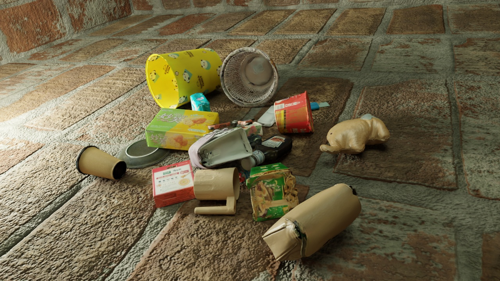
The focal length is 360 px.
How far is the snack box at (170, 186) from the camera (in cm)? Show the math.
Edge pixels: (152, 186), (193, 176)
Real span ~ 11.8 cm
Span in pixels = sqrt((193 - 152)**2 + (186 - 176)**2) = 42 px
Depth = focal length * real span / span in pixels = 360 * 11.8 / 42 = 101.1 cm
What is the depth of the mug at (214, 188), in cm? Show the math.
Edge pixels: (216, 169), (216, 214)
Real span ~ 11.5 cm
Span in pixels = 214 - 169 = 45 px
Depth = focal length * real span / span in pixels = 360 * 11.5 / 45 = 92.0 cm
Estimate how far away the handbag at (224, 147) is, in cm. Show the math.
Edge pixels: (189, 157), (248, 140)
Real span ~ 17.2 cm
Span in pixels = sqrt((248 - 189)**2 + (157 - 140)**2) = 61 px
Depth = focal length * real span / span in pixels = 360 * 17.2 / 61 = 101.5 cm
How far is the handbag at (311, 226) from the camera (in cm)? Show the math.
Edge pixels: (272, 254), (355, 191)
Real span ~ 21.2 cm
Span in pixels = sqrt((355 - 272)**2 + (254 - 191)**2) = 104 px
Depth = focal length * real span / span in pixels = 360 * 21.2 / 104 = 73.4 cm
